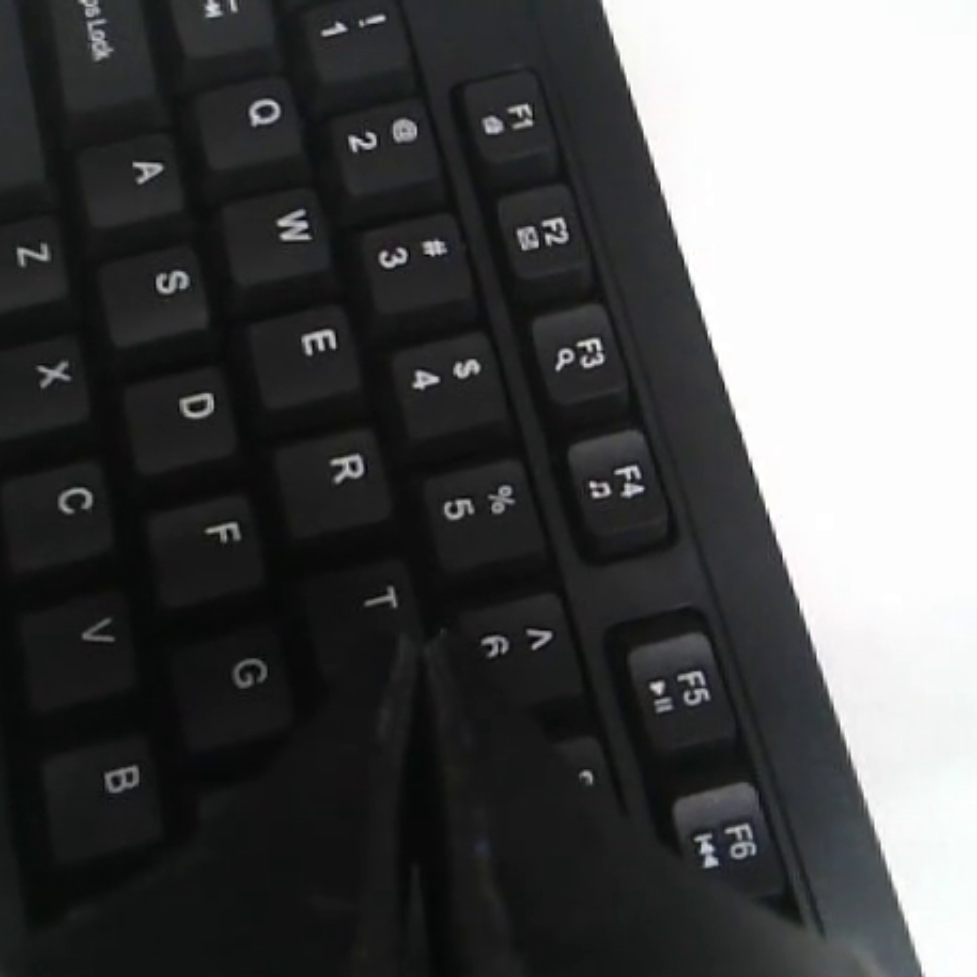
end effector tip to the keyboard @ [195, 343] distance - 68 mm
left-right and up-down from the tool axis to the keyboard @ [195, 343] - left 31 mm and up 38 mm
